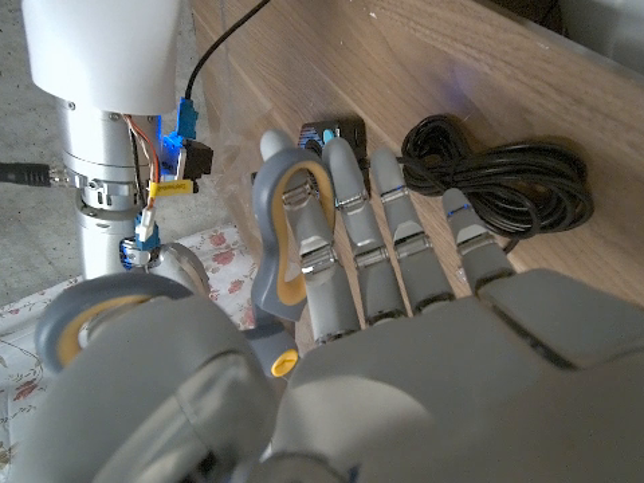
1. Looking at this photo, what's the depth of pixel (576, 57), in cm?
14.7cm
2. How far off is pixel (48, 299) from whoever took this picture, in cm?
86.6cm
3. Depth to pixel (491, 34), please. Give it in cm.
17.9cm
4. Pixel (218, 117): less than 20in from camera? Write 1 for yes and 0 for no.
0
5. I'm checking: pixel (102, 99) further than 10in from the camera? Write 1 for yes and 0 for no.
0
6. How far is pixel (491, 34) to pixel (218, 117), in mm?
711mm
